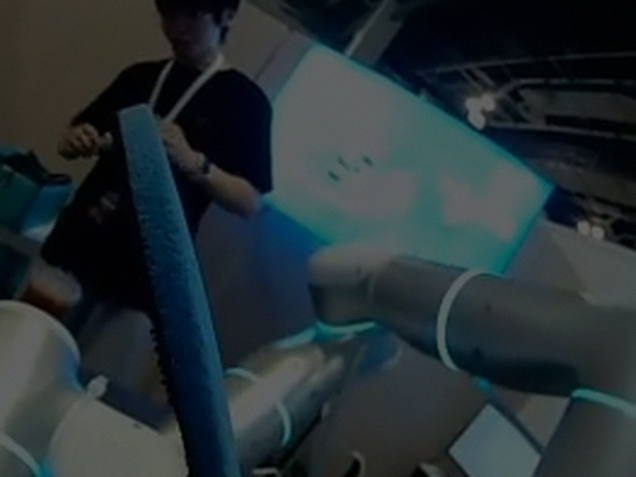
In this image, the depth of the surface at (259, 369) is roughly 52 cm.
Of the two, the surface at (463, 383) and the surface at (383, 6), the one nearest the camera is the surface at (463, 383).
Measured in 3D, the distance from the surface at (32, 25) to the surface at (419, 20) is 482 cm.
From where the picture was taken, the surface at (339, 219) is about 181 cm away.
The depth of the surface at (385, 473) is 244 cm.
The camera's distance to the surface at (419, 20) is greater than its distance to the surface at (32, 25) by 379 cm.
